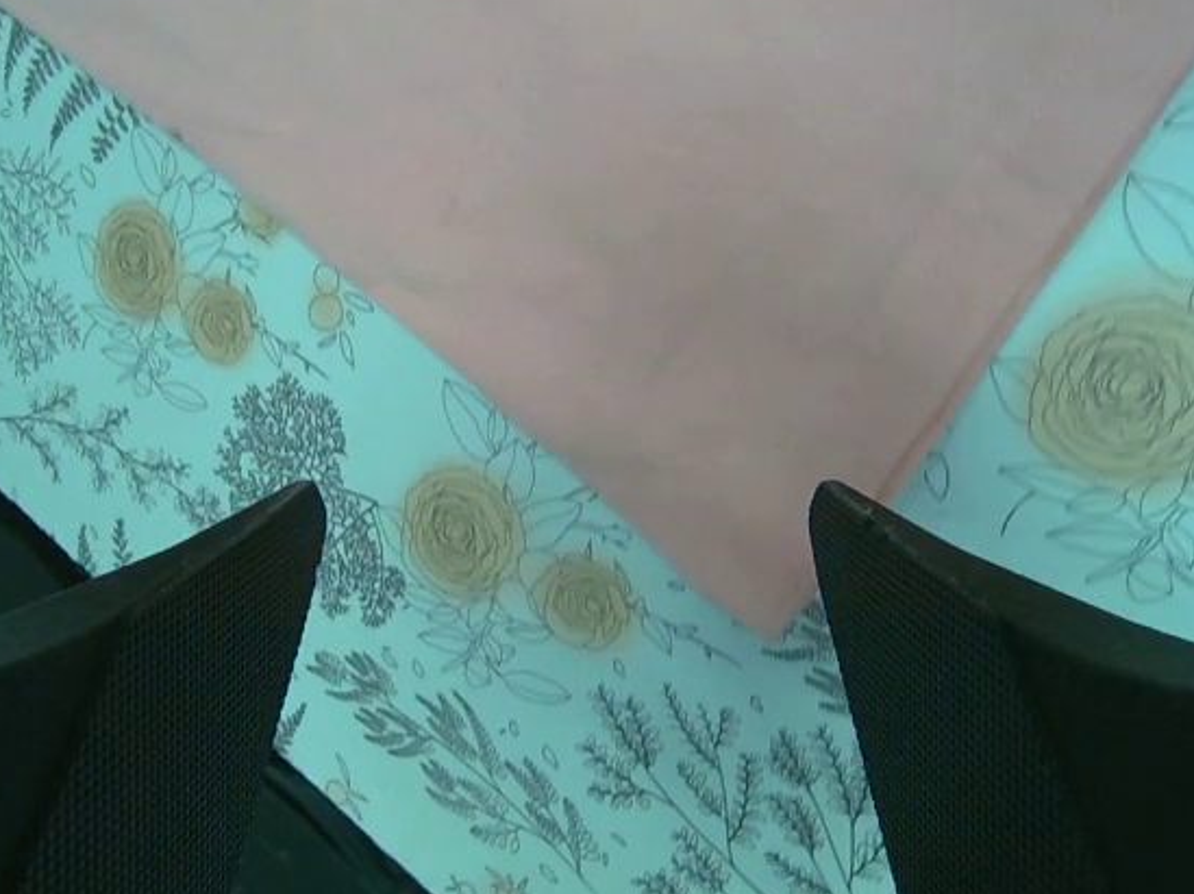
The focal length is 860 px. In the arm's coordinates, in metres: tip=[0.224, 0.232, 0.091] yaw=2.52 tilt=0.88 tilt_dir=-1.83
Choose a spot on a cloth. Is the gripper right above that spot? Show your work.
Cloth: at (714, 153)
Spot straight below the gripper: (687, 448)
Gap right in the image ~ 0.007 m
Gap up in the image ~ 0.074 m
Image right, in the arm's axes = (cos(yaw), sin(yaw)) = (cos(2.52), sin(2.52)) = (-0.813, 0.582)
Image up, in the arm's axes = (-sin(yaw), cos(yaw)) = (-0.582, -0.813)
Move = gap right * image right + gap up * image up = 0.007 * (-0.813, 0.582) + 0.074 * (-0.582, -0.813) = (-0.049, -0.056) m
New position = tip + move = (0.224, 0.232) + (-0.049, -0.056) = (0.175, 0.176) m
Length of the move = sqrt((-0.049)**2 + (-0.056)**2) = 0.074 m
Lined up (within 0.02 m)? 0.074 >= 0.02, so no
